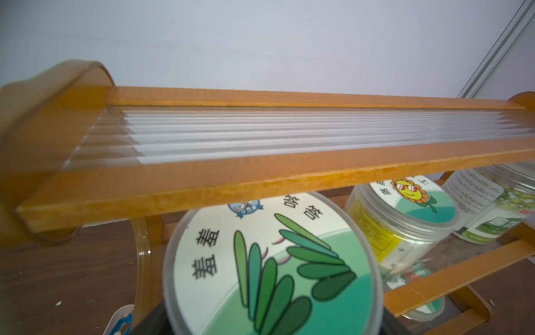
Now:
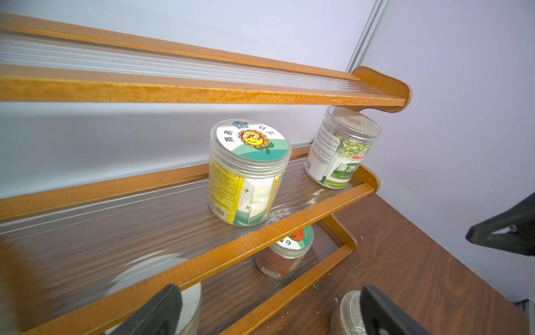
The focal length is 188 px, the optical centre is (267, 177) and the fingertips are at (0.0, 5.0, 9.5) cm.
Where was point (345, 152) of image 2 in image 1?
[510, 204]
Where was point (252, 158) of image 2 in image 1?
[420, 219]
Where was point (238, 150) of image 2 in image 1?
[401, 207]
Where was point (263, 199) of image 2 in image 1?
[413, 260]
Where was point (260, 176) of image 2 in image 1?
[424, 239]
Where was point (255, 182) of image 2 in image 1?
[416, 244]
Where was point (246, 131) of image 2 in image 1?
[397, 180]
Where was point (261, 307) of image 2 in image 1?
out of view
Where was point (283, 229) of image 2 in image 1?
[427, 294]
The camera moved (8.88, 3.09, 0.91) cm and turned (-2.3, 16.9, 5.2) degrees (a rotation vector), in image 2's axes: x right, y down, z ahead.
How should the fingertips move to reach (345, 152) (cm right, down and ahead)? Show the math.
Same point in image 1: (510, 204)
Lens distortion: small
With the camera's turn undone = (510, 204) rotated by (2.3, -16.9, -5.2) degrees = (401, 176)
Parallax in x = 401 - 345 = 56 px
Pixels from centre = 401 - 267 = 134 px
Depth = (focal length * move right - pixels from centre * move ahead) / parallax = (188 * 8.88 - 134 * 0.91) / 56 = (1669.44 - 121.94) / 56 = 1547.5 / 56 = 27.6 cm
Right of the camera: about 11.6 cm
Down from the camera: about -3.4 cm
Offset = (right, down, depth) - fingertips = (11.6, -3.4, 27.6) - (0.0, 5.0, 9.5) = (11.6, -8.4, 18.1) cm
Is that point where the fingertips would close? no
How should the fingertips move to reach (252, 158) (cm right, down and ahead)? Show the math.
Same point in image 1: (420, 219)
Lens distortion: small
With the camera's turn undone = (420, 219) rotated by (2.3, -16.9, -5.2) degrees = (345, 196)
Parallax in x = 345 - 252 = 93 px
Pixels from centre = 345 - 267 = 78 px
Depth = (focal length * move right - pixels from centre * move ahead) / parallax = (188 * 8.88 - 78 * 0.91) / 93 = (1669.44 - 70.98) / 93 = 1598.46 / 93 = 17.2 cm
Right of the camera: about -1.4 cm
Down from the camera: about -1.5 cm
Offset = (right, down, depth) - fingertips = (-1.4, -1.5, 17.2) - (0.0, 5.0, 9.5) = (-1.4, -6.5, 7.7) cm
Is that point where the fingertips would close? no
